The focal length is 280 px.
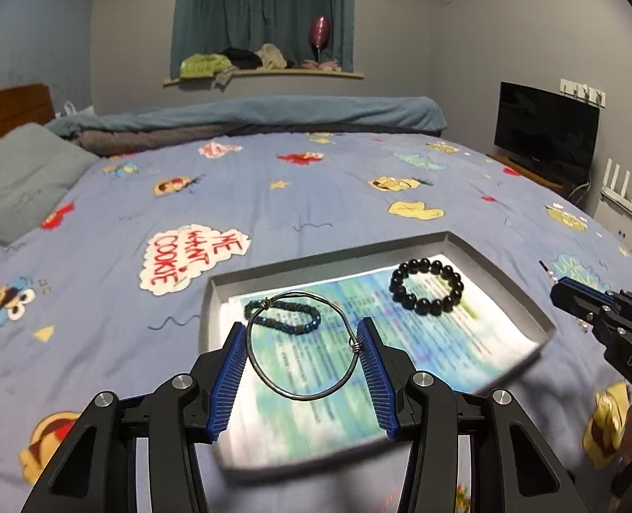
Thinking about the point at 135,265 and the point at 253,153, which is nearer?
the point at 135,265

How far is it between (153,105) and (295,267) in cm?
219.7

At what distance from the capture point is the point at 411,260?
313 mm

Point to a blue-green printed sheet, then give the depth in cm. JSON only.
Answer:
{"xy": [417, 349], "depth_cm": 22.6}

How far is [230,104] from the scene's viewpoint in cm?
96.2

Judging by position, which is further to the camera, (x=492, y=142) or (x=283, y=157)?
(x=492, y=142)

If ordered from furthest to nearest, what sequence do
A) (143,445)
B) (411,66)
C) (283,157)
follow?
(411,66), (283,157), (143,445)

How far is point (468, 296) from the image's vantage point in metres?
0.274

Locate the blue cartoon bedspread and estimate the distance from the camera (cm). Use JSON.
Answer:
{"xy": [123, 345], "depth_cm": 21.2}

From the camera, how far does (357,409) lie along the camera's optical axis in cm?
18.1

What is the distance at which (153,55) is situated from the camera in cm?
142.4

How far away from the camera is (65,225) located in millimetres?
379

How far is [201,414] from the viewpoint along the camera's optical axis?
0.062 metres

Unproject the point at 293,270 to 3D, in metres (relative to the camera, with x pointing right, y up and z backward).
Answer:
(-0.024, -0.014, -0.288)

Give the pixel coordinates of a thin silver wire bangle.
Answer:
(302, 349)

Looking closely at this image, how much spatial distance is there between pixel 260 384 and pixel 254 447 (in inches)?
2.11

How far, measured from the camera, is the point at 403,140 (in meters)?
0.979

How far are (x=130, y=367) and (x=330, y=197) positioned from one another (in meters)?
0.416

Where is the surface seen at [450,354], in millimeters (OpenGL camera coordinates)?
(121, -87, -217)

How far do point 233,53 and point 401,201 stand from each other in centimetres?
220.5
